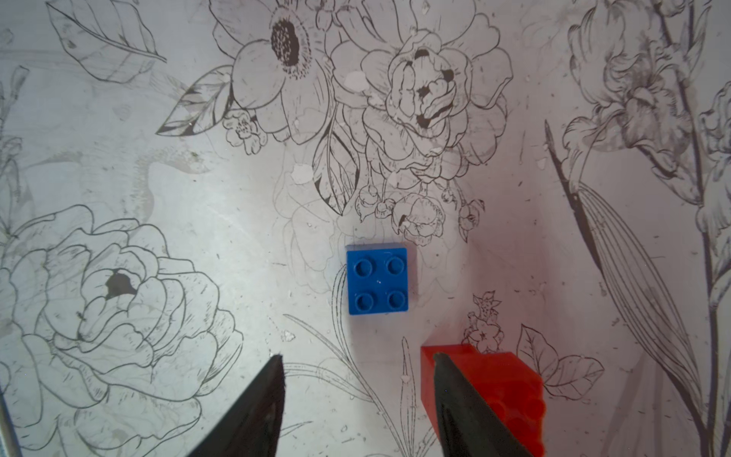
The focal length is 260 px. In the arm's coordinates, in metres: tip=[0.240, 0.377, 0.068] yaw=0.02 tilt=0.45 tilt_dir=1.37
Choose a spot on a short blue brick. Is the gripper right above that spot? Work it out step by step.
Short blue brick: at (377, 280)
Spot straight below the gripper: (351, 313)
Error right in the picture ≈ 0.011 m
Error up in the picture ≈ 0.023 m
Picture right, in the arm's axes = (cos(yaw), sin(yaw)) = (cos(0.02), sin(0.02)) = (1.000, 0.020)
Picture up, in the arm's axes = (-sin(yaw), cos(yaw)) = (-0.020, 1.000)
Move = error right × picture right + error up × picture up = 0.011 × (1.000, 0.020) + 0.023 × (-0.020, 1.000) = (0.011, 0.023) m
Target = tip + move = (0.240, 0.377) + (0.011, 0.023) = (0.251, 0.400) m
Length of the move = √(0.011² + 0.023²) = 0.025 m
Lined up (within 0.02 m)? 0.025 ≥ 0.02, so no
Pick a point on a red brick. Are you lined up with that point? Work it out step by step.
Red brick: at (511, 383)
Spot straight below the gripper: (351, 313)
Error right in the picture ≈ 0.063 m
Error up in the picture ≈ -0.011 m
Picture right, in the arm's axes = (cos(yaw), sin(yaw)) = (cos(0.02), sin(0.02)) = (1.000, 0.020)
Picture up, in the arm's axes = (-sin(yaw), cos(yaw)) = (-0.020, 1.000)
Move = error right × picture right + error up × picture up = 0.063 × (1.000, 0.020) + (-0.011) × (-0.020, 1.000) = (0.063, -0.010) m
Target = tip + move = (0.240, 0.377) + (0.063, -0.010) = (0.303, 0.367) m
Length of the move = √(0.063² + (-0.010)²) = 0.064 m
Lined up (within 0.02 m)? 0.064 ≥ 0.02, so no
